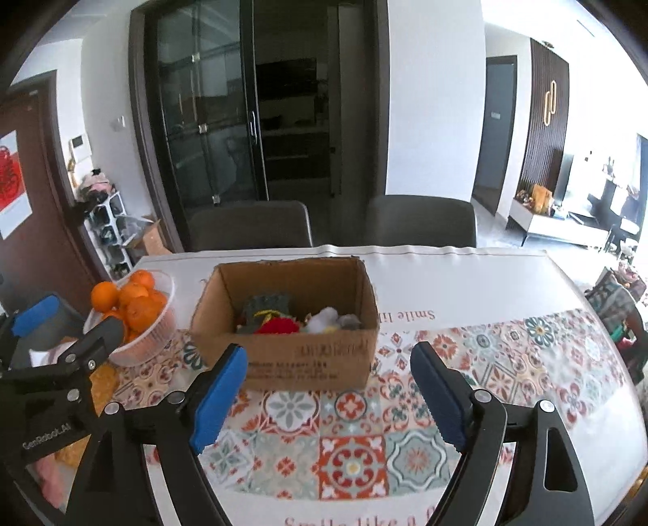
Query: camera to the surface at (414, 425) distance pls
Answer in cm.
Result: 30.9 cm.
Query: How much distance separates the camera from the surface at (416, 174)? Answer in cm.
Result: 130.3 cm.
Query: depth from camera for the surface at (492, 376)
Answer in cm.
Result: 35.2 cm.
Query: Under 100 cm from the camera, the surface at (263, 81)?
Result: No.
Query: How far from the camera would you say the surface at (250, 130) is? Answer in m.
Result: 1.223 m.
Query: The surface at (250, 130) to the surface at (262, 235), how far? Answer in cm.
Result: 95.8 cm.
